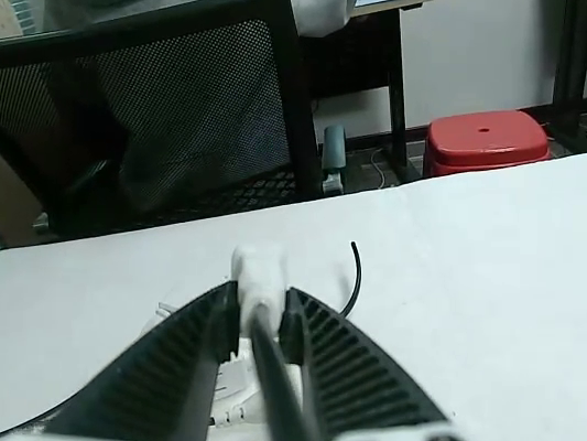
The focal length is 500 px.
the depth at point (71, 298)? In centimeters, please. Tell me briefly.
About 40.6 cm.
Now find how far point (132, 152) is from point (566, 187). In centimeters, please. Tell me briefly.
Best guess: 53.0 cm.
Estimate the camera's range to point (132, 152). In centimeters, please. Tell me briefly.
Roughly 69.6 cm from the viewpoint.
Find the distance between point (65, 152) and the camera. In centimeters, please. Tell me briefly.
That's 66.7 cm.
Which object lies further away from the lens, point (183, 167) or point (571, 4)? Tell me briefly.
That's point (571, 4).
